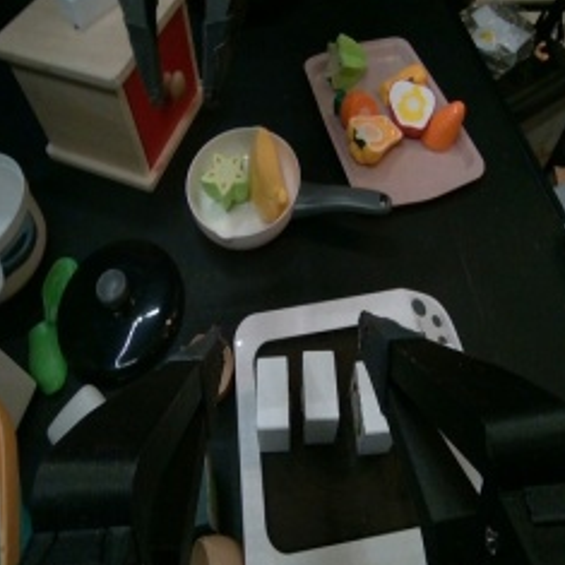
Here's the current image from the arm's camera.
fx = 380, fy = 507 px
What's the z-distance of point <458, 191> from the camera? 0.389m
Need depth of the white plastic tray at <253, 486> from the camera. 0.249m
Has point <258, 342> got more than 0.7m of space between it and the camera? No
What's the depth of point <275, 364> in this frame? 0.251m
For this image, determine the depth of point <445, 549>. 0.099m
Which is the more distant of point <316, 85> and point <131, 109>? Point <316, 85>
